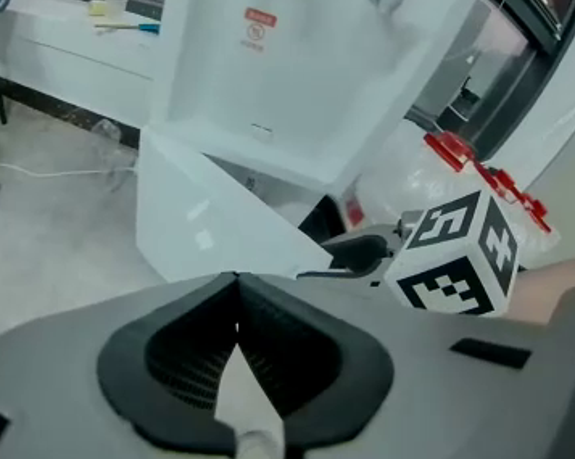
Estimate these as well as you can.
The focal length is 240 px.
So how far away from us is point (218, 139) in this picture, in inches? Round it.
Its depth is about 12 inches.
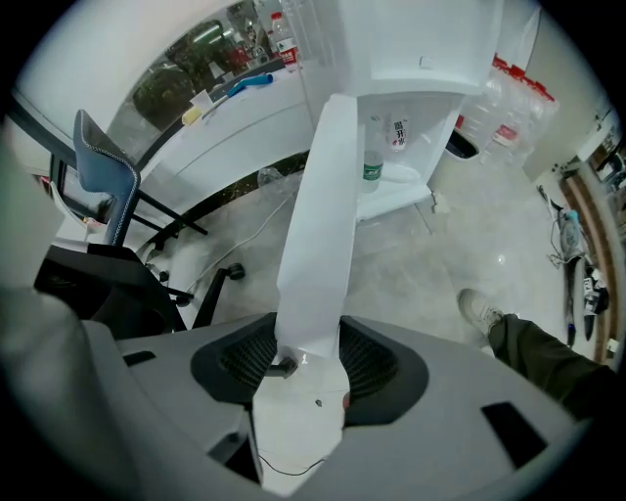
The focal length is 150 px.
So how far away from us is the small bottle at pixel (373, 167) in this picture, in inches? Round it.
Its depth is about 13 inches.
